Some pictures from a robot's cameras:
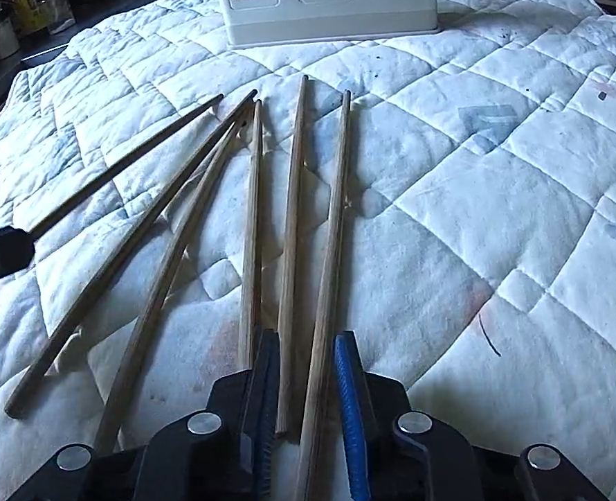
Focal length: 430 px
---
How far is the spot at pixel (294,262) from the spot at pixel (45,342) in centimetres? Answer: 12.1 centimeters
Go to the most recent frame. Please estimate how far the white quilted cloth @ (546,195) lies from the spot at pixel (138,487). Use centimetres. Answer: 20.1 centimeters
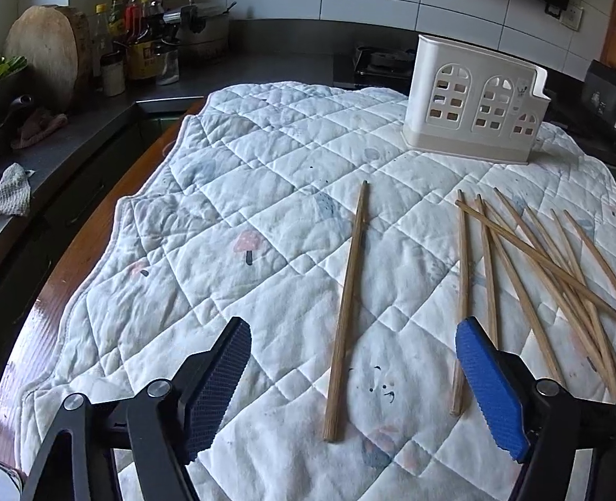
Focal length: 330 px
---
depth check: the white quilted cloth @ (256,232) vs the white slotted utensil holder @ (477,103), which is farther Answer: the white slotted utensil holder
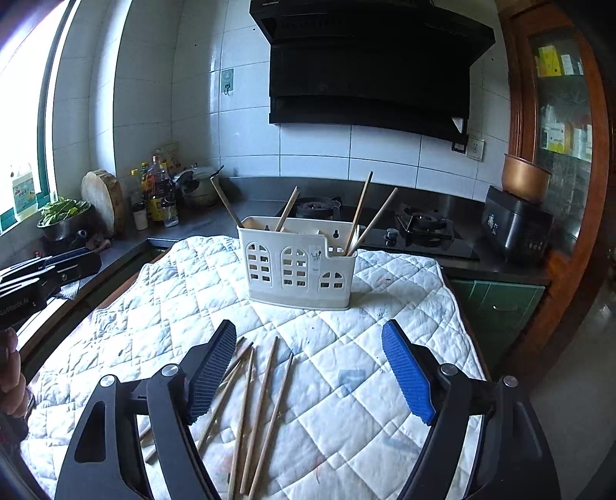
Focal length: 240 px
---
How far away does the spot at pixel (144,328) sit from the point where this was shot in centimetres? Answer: 34.3 centimeters
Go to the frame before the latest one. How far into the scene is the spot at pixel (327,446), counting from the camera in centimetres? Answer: 14.5 centimeters
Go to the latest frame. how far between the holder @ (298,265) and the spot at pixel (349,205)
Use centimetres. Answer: 77.9 centimeters
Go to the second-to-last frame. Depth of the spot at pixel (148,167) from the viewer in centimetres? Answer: 35.5 centimeters
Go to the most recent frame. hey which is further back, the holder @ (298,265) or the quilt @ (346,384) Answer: the holder
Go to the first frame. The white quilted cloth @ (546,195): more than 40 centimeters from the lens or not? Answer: no
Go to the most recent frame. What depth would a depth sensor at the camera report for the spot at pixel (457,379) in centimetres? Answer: 6.4 centimeters
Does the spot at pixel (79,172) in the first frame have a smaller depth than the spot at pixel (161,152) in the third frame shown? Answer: yes
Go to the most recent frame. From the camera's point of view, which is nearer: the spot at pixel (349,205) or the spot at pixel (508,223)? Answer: the spot at pixel (508,223)
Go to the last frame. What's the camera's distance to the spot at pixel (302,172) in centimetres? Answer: 107.5 centimeters
